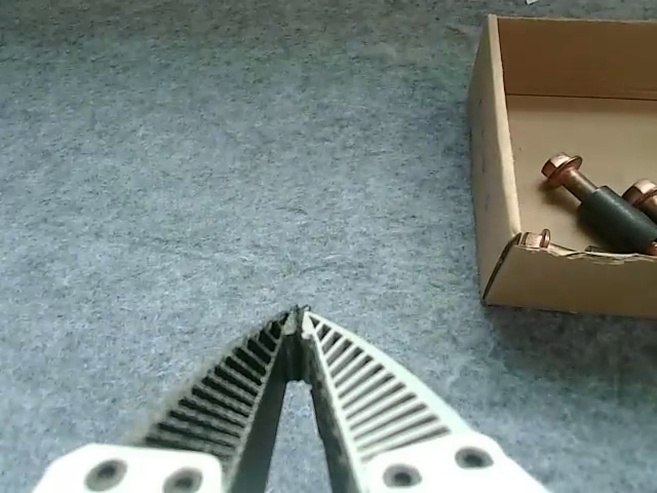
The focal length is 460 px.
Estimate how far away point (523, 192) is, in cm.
24.4
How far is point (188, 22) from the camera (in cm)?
37.3
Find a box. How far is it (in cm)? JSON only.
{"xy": [559, 84], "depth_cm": 28.1}
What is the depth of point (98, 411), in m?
0.194
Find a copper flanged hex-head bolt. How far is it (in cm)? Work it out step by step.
Position in the image: (628, 230)
Endpoints: (588, 223), (615, 193)
Apparent span = √((615 - 588)² + (223 - 193)²) = 40 px
Real span ≈ 1.8 cm
Depth = focal length · real span / apparent span = 460 · 1.8 / 40 = 20.7 cm
